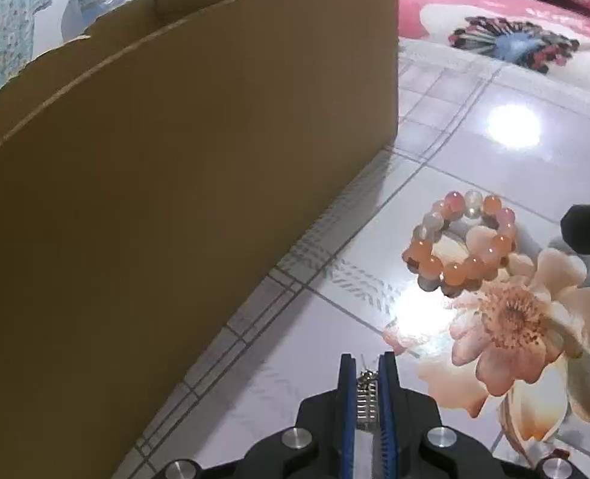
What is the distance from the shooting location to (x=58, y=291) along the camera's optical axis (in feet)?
0.264

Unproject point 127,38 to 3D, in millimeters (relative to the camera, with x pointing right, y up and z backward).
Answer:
(-144, 166, -251)

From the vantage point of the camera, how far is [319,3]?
11.3cm

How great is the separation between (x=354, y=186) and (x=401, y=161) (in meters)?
0.034

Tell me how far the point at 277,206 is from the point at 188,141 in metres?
0.057

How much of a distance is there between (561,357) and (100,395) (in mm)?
167

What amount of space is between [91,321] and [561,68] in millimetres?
350

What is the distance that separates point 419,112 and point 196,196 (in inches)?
6.87

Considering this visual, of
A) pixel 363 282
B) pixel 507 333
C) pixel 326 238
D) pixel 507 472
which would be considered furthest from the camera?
pixel 326 238

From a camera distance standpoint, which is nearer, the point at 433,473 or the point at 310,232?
the point at 433,473

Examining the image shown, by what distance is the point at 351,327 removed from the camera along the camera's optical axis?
0.139m

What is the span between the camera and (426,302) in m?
0.139

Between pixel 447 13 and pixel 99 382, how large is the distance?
15.73 inches

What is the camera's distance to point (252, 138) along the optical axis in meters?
0.121

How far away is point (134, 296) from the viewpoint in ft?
0.343

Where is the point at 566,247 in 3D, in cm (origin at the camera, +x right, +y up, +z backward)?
(12.7, -0.1, -14.0)

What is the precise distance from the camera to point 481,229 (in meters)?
0.158

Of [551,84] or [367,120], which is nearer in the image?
[367,120]

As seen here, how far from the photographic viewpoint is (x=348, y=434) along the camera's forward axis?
7.7 cm

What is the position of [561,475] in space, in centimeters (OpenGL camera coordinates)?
(5.3, -4.8, -4.9)

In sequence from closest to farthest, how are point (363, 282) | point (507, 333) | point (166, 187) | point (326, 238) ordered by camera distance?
point (166, 187)
point (507, 333)
point (363, 282)
point (326, 238)

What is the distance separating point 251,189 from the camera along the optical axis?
13.2 cm

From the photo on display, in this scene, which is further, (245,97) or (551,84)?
(551,84)
